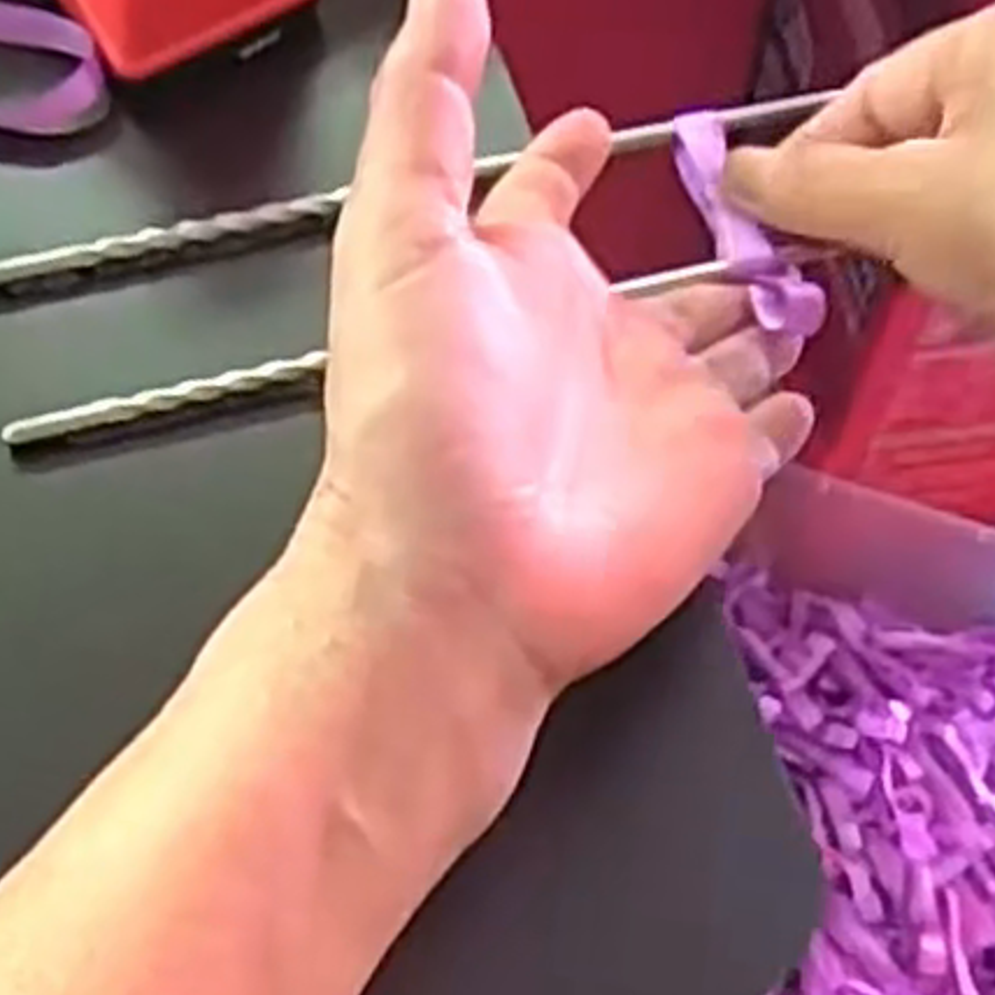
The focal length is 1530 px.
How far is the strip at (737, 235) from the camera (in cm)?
37.3
